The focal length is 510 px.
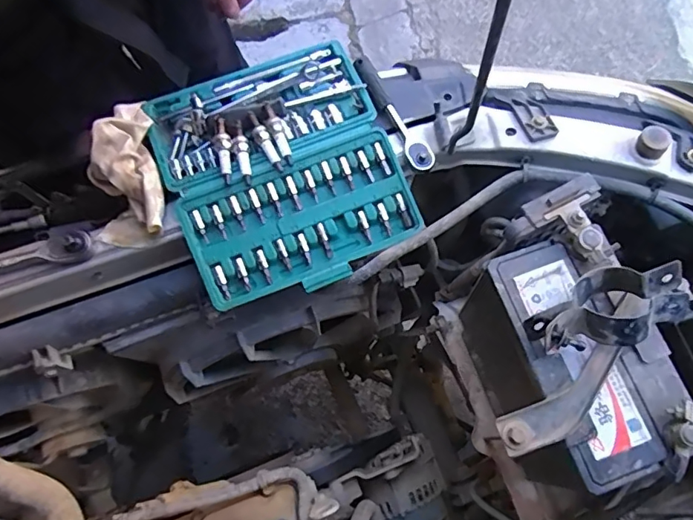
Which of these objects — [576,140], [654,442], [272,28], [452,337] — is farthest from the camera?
[272,28]

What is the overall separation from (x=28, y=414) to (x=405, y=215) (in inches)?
24.39

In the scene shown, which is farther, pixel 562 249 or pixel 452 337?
pixel 452 337

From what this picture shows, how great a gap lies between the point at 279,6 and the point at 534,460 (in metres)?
1.750

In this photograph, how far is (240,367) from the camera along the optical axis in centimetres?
64.4

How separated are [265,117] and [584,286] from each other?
1.197 ft

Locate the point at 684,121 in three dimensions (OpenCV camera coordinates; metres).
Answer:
(0.386, -0.157, 0.562)

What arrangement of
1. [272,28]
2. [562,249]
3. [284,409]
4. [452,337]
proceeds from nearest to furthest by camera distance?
[562,249], [452,337], [284,409], [272,28]

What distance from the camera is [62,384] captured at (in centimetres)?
63.3

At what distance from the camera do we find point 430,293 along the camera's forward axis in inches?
33.39

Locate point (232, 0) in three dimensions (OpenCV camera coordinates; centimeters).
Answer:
(-13.9, -31.9, 65.7)

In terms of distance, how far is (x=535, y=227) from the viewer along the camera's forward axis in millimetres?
488

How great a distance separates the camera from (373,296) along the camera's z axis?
0.637 m

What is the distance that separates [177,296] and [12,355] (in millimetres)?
183

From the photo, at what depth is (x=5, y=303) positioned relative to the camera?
54.8 cm

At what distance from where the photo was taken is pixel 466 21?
1.812 meters

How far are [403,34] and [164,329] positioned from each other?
157.2cm

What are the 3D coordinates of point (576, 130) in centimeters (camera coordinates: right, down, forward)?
(25.6, -14.4, 55.7)

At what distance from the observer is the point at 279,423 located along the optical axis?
54.75 inches

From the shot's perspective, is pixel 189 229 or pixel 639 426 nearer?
pixel 639 426

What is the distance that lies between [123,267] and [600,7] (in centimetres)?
197.1

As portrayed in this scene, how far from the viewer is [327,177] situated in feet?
1.804

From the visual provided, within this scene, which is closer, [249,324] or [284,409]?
[249,324]
